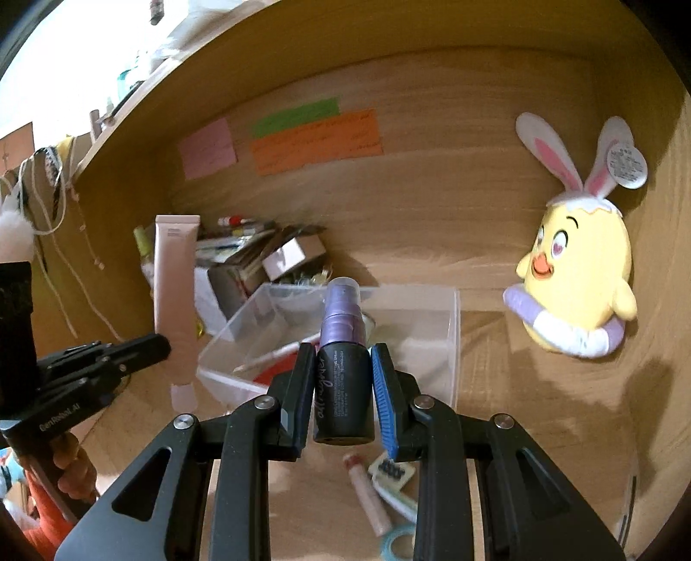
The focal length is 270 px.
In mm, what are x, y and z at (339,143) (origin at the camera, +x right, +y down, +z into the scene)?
(-2, -196, 328)

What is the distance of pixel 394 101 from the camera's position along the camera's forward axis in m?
0.272

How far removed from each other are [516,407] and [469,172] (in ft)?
0.923

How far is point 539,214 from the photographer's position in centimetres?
27.8

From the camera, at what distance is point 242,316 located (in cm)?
32.1

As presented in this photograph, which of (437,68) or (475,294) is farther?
(475,294)

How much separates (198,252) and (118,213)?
22.6 centimetres

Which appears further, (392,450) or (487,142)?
(487,142)

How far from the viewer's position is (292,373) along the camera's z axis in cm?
9.4

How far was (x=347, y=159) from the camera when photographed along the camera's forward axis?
0.338 metres

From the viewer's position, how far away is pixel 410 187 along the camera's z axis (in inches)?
13.07

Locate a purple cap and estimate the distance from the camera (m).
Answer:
(342, 320), 0.128 m

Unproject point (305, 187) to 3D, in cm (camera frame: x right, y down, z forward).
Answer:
(-5.4, -15.1, 38.3)

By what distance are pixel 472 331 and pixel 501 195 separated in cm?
18.3

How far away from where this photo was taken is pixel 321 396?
0.101 m

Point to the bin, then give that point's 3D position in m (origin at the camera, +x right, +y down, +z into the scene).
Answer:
(451, 345), at (0.099, 0.053, 0.219)

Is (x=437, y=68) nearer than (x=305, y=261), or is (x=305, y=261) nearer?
(x=437, y=68)

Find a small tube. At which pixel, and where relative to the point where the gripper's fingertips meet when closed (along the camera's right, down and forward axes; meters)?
[367, 492], offset (0.021, 0.131, 0.040)

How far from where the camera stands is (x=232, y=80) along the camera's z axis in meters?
0.238

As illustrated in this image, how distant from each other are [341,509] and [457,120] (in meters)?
0.428
